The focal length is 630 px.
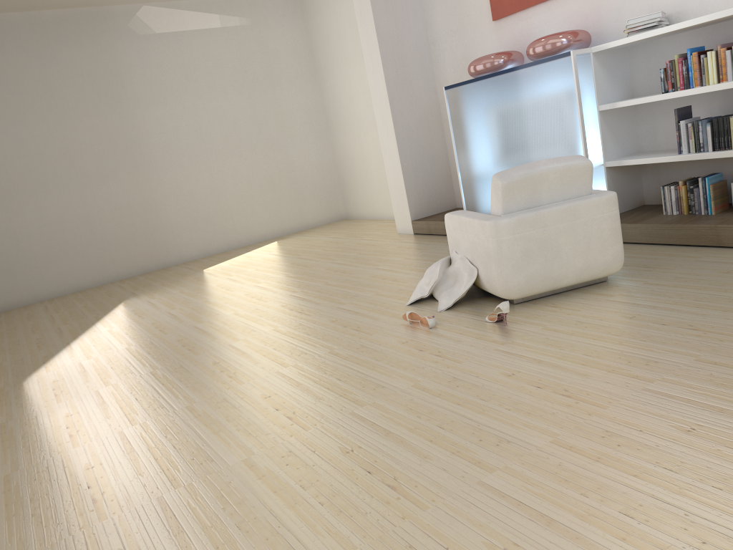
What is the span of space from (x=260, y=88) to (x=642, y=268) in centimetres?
693

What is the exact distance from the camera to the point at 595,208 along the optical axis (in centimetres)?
395

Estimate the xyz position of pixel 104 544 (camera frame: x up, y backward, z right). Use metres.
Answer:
(-0.97, -2.27, -0.94)

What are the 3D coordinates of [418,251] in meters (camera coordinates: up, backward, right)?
(0.25, -6.52, 0.53)

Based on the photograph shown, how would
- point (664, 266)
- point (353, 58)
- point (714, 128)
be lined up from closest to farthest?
point (664, 266), point (714, 128), point (353, 58)

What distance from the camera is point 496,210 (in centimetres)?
405

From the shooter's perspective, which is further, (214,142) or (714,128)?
(214,142)

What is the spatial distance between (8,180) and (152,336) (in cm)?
433

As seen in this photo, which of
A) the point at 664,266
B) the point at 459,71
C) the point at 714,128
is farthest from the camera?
the point at 459,71

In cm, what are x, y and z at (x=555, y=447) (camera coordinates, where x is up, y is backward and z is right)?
(-63, -230, 68)

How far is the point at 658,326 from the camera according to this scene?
3.23 metres

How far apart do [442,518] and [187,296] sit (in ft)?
16.6

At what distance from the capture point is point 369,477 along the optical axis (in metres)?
2.36

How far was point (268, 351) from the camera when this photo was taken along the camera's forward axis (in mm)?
4147

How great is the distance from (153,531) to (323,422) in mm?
881

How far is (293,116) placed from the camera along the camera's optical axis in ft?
32.5

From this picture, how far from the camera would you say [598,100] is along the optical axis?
5.22 meters

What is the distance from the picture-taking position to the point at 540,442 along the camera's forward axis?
236 centimetres

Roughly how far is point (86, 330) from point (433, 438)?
14.7ft

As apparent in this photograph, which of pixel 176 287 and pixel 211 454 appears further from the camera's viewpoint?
pixel 176 287

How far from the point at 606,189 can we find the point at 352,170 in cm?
511

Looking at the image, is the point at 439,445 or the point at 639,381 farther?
the point at 639,381

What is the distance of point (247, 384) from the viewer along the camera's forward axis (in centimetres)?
361
